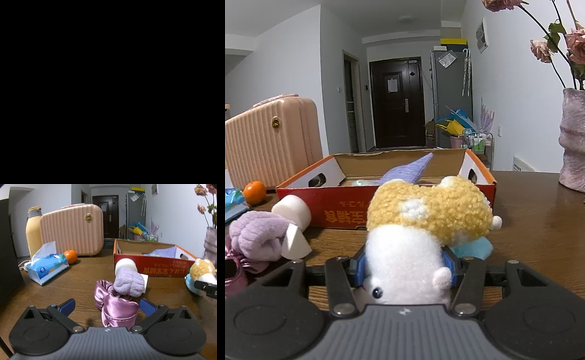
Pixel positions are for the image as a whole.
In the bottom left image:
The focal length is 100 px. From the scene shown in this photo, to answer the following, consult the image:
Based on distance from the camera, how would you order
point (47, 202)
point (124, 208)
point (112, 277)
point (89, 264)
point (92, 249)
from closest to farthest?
point (112, 277) < point (89, 264) < point (92, 249) < point (47, 202) < point (124, 208)

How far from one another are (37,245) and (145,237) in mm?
1940

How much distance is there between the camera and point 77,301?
0.215 m

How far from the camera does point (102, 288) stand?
185mm

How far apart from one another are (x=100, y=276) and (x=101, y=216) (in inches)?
10.21

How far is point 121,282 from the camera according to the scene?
169mm

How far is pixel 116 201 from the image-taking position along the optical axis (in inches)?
141.14

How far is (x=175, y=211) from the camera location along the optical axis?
97.3cm

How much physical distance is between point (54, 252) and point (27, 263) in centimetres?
16.1

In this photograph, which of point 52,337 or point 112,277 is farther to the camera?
point 112,277

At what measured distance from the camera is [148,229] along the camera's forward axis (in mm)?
2254

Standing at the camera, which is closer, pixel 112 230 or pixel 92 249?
pixel 92 249

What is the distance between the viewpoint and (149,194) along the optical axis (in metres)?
1.785

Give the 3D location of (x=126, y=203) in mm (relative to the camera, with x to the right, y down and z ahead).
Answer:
(524, -2019, 2347)

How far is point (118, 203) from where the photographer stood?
11.924 ft

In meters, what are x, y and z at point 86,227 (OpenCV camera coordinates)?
(-0.086, -0.188, 0.373)

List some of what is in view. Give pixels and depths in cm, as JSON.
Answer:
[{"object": "ribbed pink case", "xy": [72, 231], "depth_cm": 38.1}, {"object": "yellow flask", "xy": [34, 231], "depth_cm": 39.2}, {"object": "blue tissue pack", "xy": [47, 268], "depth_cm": 26.8}, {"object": "wooden table", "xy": [81, 279], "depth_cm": 29.7}, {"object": "shiny purple satin scrunchie", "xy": [115, 306], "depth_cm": 14.0}]

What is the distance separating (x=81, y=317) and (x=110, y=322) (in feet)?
0.225
